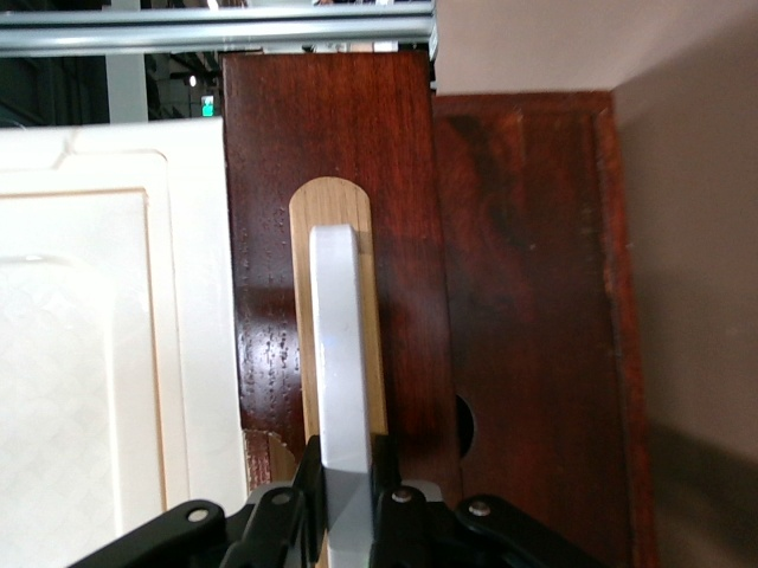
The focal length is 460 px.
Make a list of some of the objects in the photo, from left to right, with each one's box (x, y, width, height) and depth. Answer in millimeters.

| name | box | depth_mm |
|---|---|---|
| silver metal rail | [0, 2, 436, 55] | 690 |
| white panel door | [0, 120, 245, 446] | 227 |
| dark brown wooden cabinet | [224, 53, 432, 515] | 231 |
| light wooden strip | [289, 178, 98, 260] | 165 |

